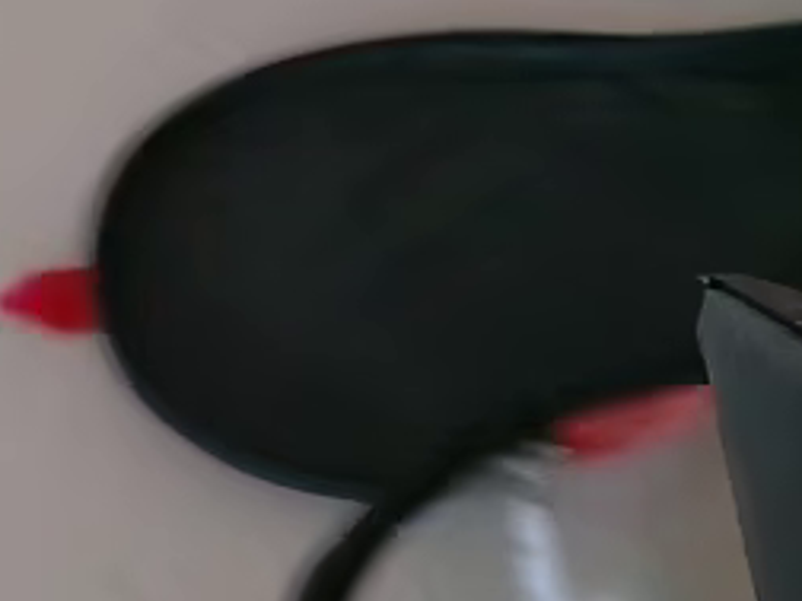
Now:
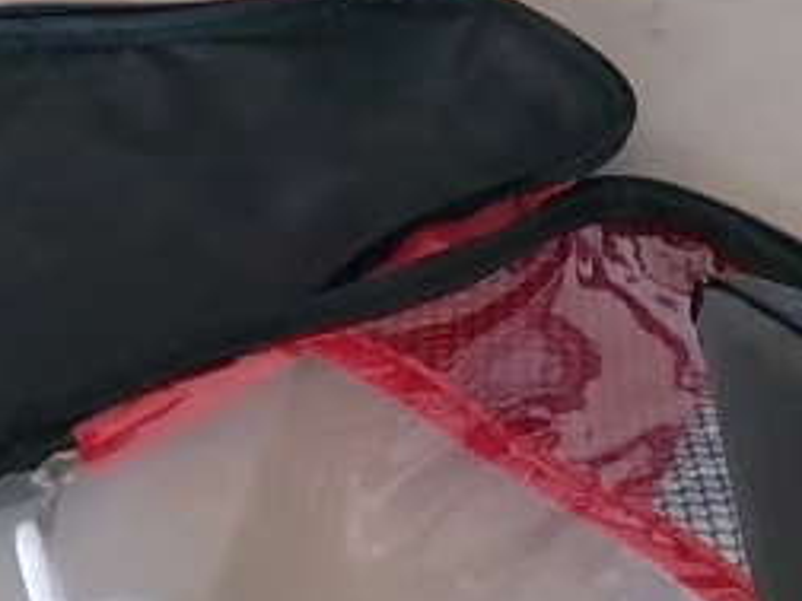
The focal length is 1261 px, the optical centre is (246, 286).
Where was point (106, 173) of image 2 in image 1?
[581, 192]
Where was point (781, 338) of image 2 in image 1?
on the gripper
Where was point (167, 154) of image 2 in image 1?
[642, 178]
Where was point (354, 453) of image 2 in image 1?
out of view
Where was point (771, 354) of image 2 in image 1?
on the gripper
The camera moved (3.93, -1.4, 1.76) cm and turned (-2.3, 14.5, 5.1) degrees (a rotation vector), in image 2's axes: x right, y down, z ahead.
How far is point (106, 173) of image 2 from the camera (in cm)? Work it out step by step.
In image 1: (581, 192)
Lens distortion: small
With the camera's turn undone = (581, 192) rotated by (2.3, -14.5, -5.1) degrees = (244, 130)
Parallax in x = 244 - 106 = 138 px
Pixels from centre = 244 - 246 = -2 px
Depth = (focal length * move right - pixels from centre * move ahead) / parallax = (1261 * 3.93 - (-2) * 1.76) / 138 = (4955.73 - (-3.52)) / 138 = 4959.25 / 138 = 35.9 cm
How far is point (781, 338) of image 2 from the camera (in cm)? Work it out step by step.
In image 1: it moves with the camera, so can't triangulate
Depth by eye ~ 10.6 cm
